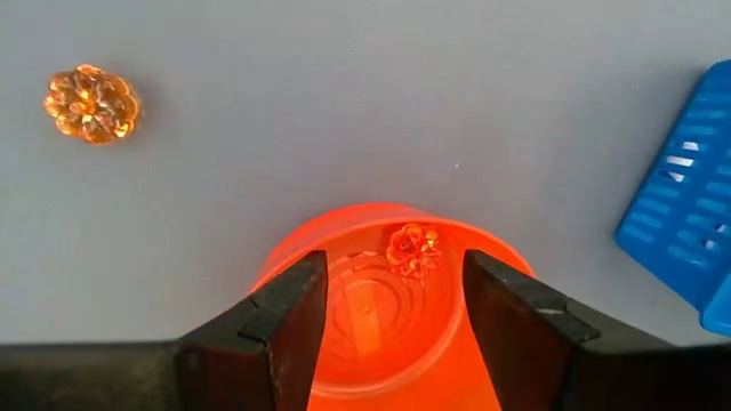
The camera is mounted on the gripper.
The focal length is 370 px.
How far am I from the orange bowl located at 400,360, measured at the fingertips? A rough figure will do.
=> 8 centimeters.
